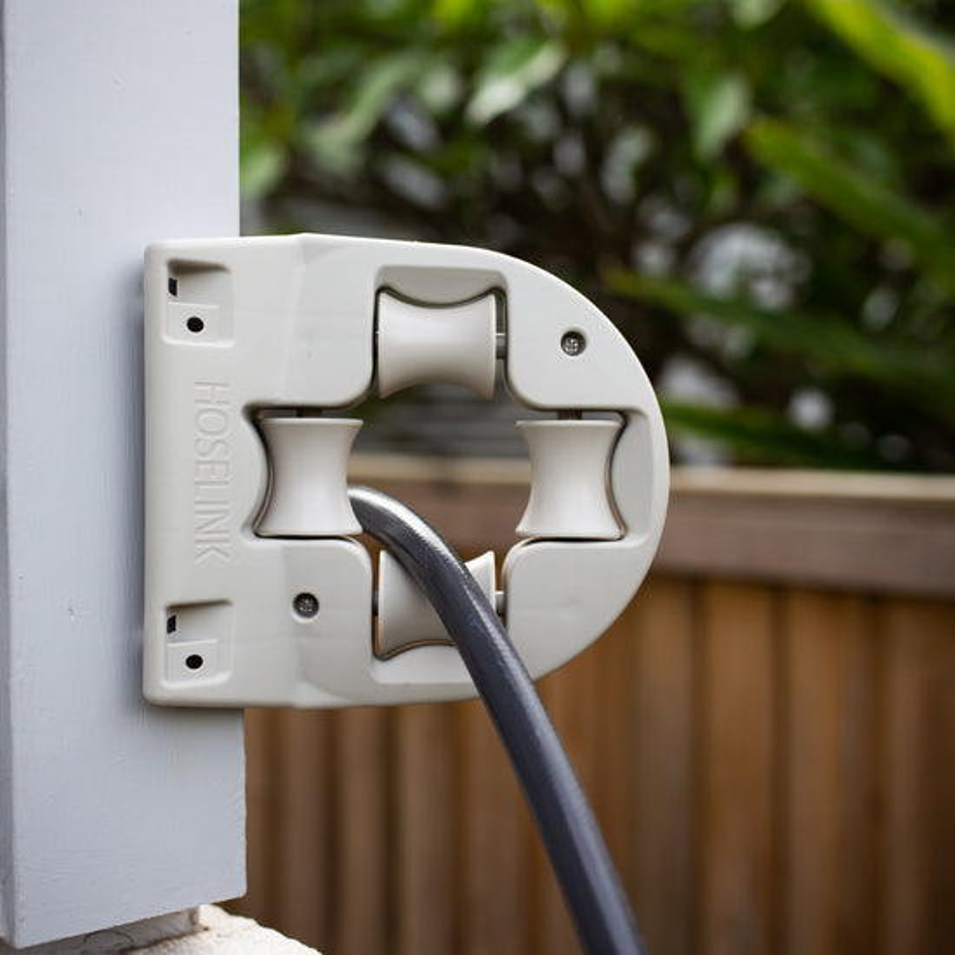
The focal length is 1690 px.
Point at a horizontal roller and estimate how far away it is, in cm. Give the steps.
Position in the image: (308, 476)
Endpoints: (308, 419), (308, 535)
Span in pixels = 535 - 419 = 116 px
Physical span ≈ 4.2 cm
Distance = focal length · physical span / span in pixels = 1690 · 4.2 / 116 = 61.2 cm
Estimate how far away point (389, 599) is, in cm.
61.6
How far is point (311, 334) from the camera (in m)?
0.603
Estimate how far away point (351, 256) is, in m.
0.602
